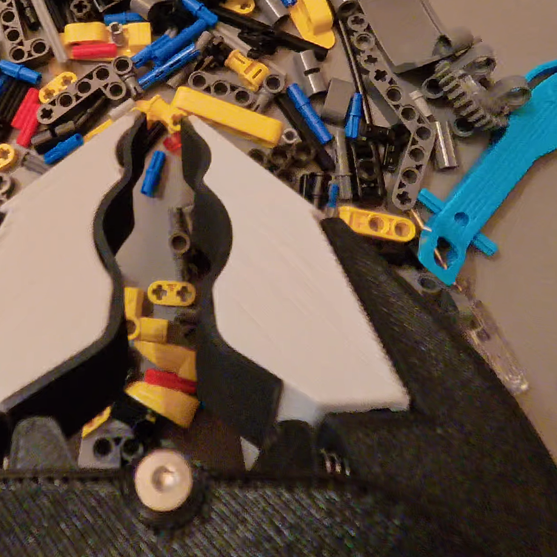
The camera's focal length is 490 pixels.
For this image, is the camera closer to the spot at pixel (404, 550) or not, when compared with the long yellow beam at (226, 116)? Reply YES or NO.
YES
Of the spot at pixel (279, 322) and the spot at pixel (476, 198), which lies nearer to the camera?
Going with the spot at pixel (279, 322).
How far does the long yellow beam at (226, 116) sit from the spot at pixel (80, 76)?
The distance is about 5.7 centimeters.
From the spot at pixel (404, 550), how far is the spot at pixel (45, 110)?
Just about 15.3 centimeters.
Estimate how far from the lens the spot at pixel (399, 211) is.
Looks like 17.1 centimeters.
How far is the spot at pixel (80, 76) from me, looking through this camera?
15.7 centimeters, roughly.
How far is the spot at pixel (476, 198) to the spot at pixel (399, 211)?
About 2.3 centimeters.
